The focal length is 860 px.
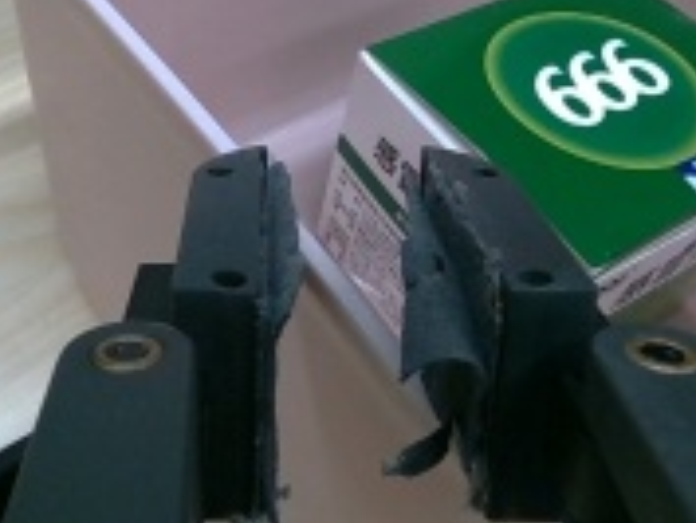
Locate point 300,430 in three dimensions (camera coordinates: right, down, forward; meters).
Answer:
(-0.008, 0.026, 0.135)

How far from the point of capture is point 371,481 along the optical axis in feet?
0.384

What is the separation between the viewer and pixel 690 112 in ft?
0.677

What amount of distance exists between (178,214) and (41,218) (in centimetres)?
13.4

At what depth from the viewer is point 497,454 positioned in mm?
82

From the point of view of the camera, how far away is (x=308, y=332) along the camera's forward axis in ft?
0.351

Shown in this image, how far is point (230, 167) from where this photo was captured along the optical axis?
0.095 m

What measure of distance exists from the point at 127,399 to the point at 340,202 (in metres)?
0.178

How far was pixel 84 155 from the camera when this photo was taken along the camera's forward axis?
17.3 centimetres

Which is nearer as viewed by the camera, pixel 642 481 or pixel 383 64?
pixel 642 481

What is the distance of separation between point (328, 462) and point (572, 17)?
14.2 centimetres

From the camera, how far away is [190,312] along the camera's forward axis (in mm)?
75

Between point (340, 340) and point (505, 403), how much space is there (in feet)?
0.078

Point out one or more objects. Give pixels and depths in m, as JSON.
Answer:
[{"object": "green carton", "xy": [587, 127], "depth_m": 0.198}]

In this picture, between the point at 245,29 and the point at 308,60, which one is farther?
the point at 308,60

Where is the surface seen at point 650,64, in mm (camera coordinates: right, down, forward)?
(74, -49, 214)

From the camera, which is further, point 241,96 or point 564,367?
point 241,96

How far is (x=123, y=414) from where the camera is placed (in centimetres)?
6.2
